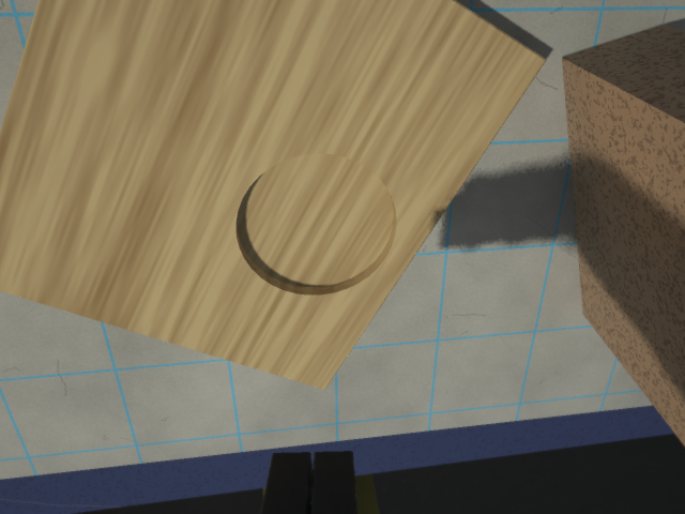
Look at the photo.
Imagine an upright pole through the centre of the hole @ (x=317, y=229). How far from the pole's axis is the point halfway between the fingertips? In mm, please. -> 18
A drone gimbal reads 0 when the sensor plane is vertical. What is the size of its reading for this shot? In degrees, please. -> 58
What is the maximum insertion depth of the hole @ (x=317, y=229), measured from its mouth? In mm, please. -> 5
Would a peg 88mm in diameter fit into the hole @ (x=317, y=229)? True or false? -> false
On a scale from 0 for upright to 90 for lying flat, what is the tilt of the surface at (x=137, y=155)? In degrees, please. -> 90
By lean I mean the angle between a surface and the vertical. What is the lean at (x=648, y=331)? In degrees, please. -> 0
